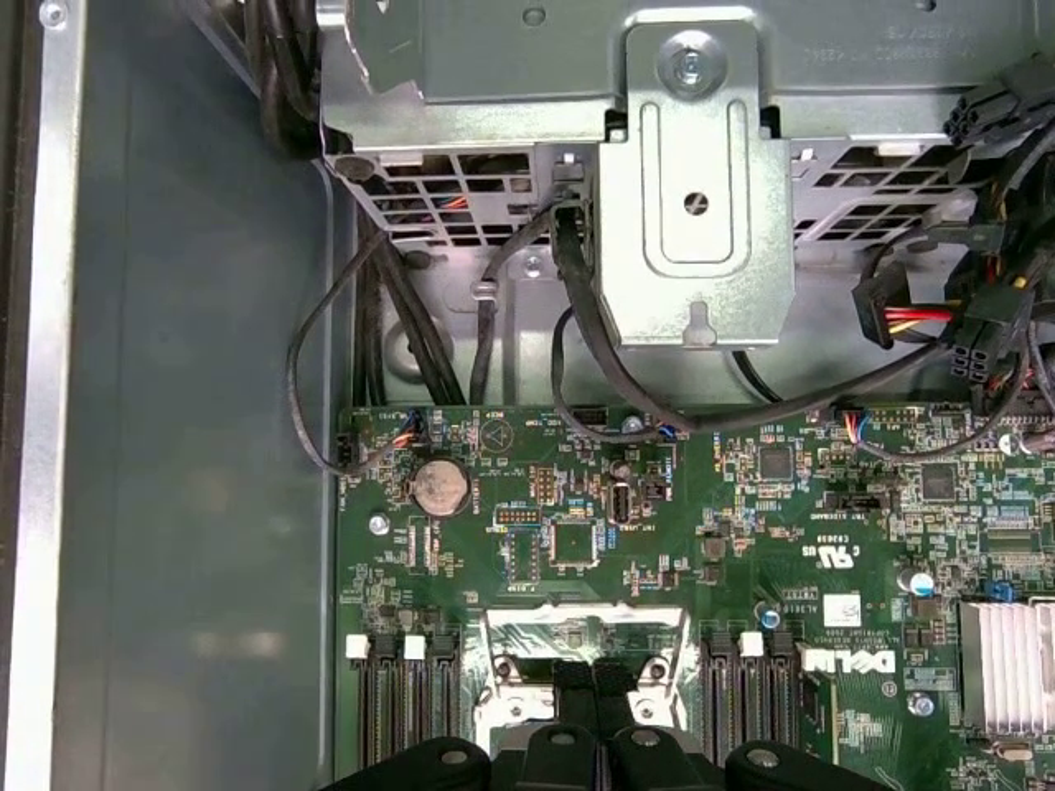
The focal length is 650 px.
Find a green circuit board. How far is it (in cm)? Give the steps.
Pixel: (722, 528)
Edge pixels: (339, 590), (957, 604)
Size in pixels = √((957 − 339)² + (604 − 590)²) = 618 px
True size ≈ 22.5 cm
Depth = focal length × true size ÷ size in pixels = 650 × 22.5 ÷ 618 = 23.7 cm
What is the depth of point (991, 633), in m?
0.22
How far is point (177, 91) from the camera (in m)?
0.15
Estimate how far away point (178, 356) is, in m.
0.15
